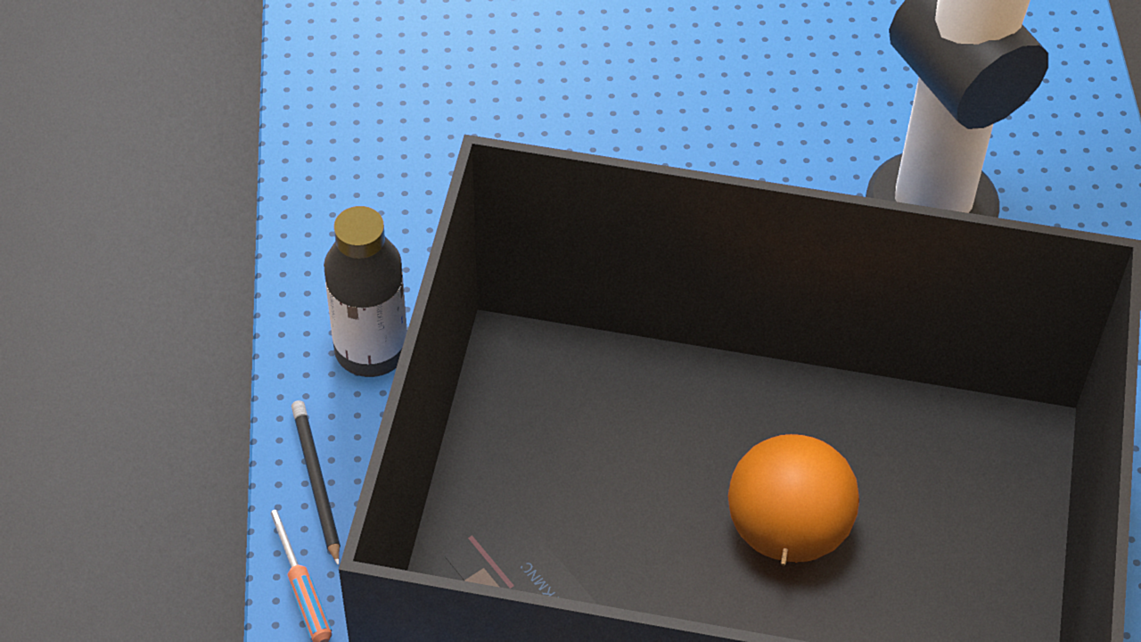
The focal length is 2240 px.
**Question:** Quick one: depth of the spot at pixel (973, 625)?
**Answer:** Roughly 1.33 meters.

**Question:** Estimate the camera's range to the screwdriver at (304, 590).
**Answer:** That's 1.32 meters.

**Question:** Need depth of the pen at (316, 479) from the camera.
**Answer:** 1.37 meters or so.

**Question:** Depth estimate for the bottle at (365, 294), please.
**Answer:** Close to 1.36 meters.

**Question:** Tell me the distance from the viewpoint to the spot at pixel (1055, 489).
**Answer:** Maybe 1.38 meters.

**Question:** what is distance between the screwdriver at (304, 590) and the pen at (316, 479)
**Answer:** About 0.08 meters, straight-line.

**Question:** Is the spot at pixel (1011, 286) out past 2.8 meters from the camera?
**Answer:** nope

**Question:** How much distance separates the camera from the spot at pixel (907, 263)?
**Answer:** That's 1.33 meters.

